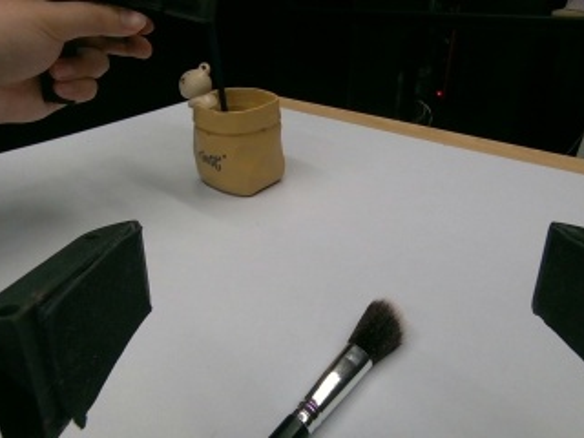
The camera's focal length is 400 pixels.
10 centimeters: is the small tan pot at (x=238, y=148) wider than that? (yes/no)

no

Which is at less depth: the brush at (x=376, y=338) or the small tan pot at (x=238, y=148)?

The nearer one is the brush.

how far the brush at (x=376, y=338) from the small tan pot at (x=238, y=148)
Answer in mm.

That's roughly 198 millimeters.

